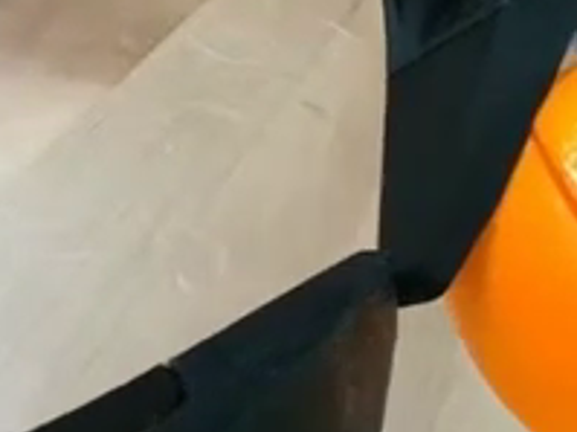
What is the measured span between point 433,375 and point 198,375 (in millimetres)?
239

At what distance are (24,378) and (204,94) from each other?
125 mm

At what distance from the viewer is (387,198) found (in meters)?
0.126

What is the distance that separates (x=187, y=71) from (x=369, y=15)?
0.106 metres

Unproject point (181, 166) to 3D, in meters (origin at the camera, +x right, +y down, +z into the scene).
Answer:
(-0.032, -0.016, 0.322)

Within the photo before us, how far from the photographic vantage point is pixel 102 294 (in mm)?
281

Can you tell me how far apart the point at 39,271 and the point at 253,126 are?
0.320ft

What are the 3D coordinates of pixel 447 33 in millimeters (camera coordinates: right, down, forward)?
(22, -25, 128)

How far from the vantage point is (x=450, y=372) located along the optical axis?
1.020 feet

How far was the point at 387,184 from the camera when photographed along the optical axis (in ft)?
0.418

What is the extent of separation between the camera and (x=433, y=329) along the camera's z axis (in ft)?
1.049

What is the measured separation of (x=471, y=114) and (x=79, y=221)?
19.5 cm

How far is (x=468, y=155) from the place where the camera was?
11.6 cm

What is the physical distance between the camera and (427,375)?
30.6 cm

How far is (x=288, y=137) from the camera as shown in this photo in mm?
350

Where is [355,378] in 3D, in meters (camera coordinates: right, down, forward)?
(0.007, 0.016, 0.094)

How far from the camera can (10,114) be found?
1.011 ft
